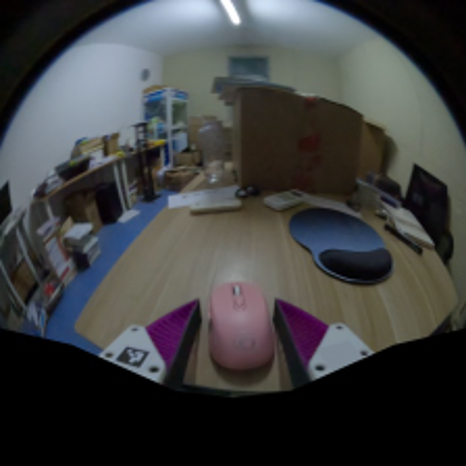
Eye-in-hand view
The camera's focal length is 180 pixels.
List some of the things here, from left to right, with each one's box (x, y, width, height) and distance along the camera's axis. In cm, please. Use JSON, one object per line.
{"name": "large cardboard box", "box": [64, 189, 38, 44], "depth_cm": 143.7}
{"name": "white shelving unit", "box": [144, 87, 43, 82], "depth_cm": 259.1}
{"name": "large cardboard box", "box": [164, 169, 32, 22], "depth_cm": 260.3}
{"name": "white paper sheet", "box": [169, 185, 70, 23], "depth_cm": 47.7}
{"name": "large cardboard box", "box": [175, 152, 25, 14], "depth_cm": 295.3}
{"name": "clear plastic bottle", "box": [198, 121, 29, 62], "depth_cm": 53.7}
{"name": "pink computer mouse", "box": [208, 283, 67, 87], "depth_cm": 14.1}
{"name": "large cardboard box", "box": [233, 87, 129, 106], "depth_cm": 45.1}
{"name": "white calculator", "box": [264, 189, 40, 21], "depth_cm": 43.3}
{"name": "blue mouse pad", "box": [289, 208, 104, 77], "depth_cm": 29.1}
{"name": "white paper sheet", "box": [300, 191, 62, 27], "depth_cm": 48.0}

